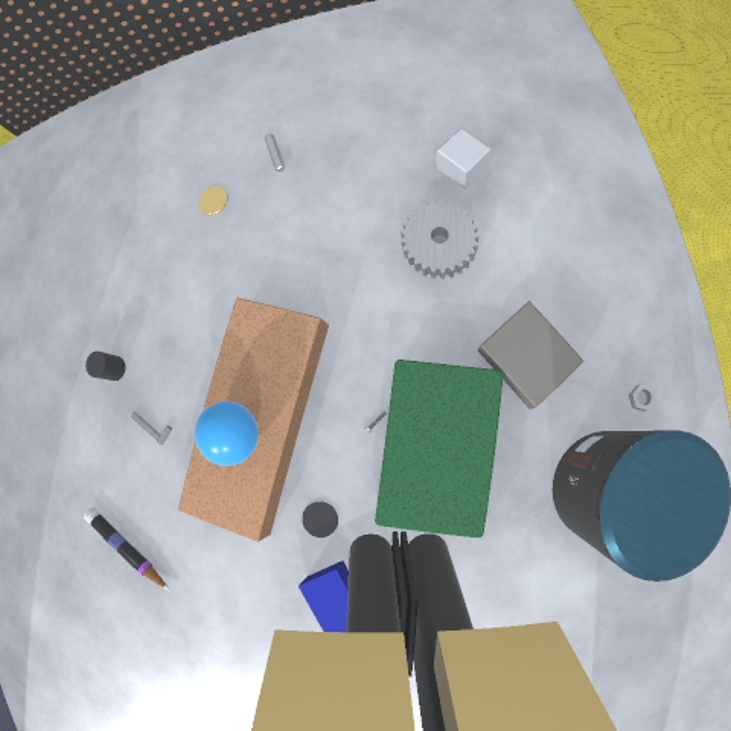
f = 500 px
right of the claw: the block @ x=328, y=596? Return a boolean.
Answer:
false
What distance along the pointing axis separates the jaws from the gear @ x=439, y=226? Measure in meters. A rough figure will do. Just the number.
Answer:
0.23
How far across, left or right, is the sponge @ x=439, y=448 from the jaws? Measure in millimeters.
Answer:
38 to the right
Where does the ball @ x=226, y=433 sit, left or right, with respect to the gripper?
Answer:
left
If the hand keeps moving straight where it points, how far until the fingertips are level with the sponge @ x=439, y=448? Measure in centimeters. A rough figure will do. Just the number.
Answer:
18
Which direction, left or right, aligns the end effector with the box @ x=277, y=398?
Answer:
left
